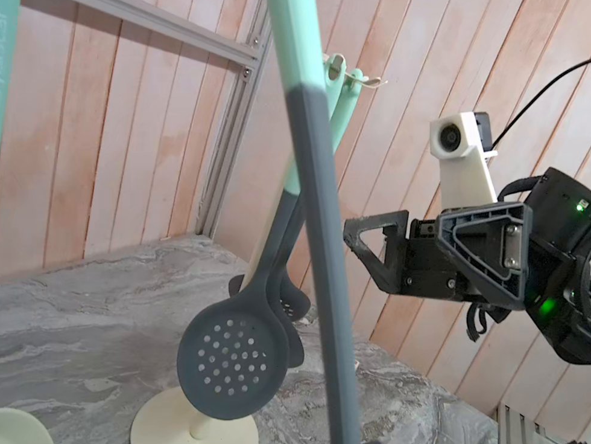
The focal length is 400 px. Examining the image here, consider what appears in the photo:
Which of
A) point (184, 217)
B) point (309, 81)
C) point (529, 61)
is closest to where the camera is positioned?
point (309, 81)

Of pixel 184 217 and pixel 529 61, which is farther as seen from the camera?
pixel 184 217

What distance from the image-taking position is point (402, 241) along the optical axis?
0.324 meters

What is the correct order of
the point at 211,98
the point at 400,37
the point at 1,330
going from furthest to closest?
the point at 211,98 > the point at 400,37 > the point at 1,330

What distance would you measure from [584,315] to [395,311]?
51.7cm

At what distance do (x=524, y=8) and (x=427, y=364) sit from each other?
0.641 metres

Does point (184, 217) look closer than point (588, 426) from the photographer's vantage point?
No

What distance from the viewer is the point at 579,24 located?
0.614 metres

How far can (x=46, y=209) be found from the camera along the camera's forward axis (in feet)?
2.124

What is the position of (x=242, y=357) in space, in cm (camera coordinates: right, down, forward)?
(-4.8, 12.5, 40.6)

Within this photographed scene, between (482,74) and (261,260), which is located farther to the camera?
(482,74)

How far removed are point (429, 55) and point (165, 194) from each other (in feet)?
1.848

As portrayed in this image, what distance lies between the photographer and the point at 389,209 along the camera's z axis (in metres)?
0.797

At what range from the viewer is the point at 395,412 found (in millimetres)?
612

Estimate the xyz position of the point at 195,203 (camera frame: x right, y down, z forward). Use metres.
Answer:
(-0.209, -0.035, 0.925)

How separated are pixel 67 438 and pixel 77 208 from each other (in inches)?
13.93

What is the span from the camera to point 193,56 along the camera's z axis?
75.7cm

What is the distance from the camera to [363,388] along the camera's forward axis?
64.0 cm

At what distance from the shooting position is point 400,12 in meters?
0.747

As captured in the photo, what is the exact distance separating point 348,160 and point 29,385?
59.7cm

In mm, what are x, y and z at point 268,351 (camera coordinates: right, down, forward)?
(-24, 121, 410)

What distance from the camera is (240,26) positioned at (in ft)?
2.673

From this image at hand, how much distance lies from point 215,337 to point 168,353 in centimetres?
20.8
